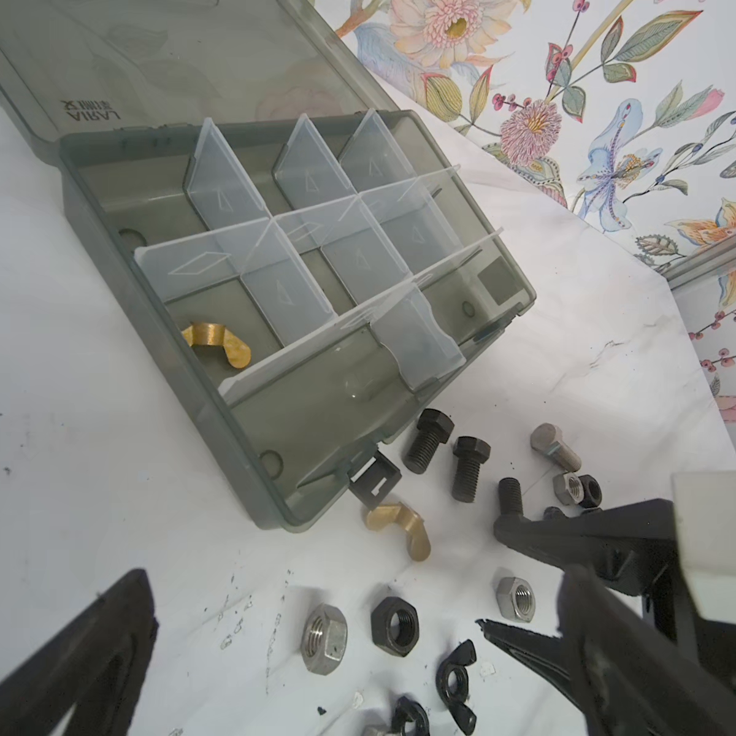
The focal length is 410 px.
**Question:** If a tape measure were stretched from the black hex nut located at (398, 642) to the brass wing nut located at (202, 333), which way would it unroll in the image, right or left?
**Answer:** left

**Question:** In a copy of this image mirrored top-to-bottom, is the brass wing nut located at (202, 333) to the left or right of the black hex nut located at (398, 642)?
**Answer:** left

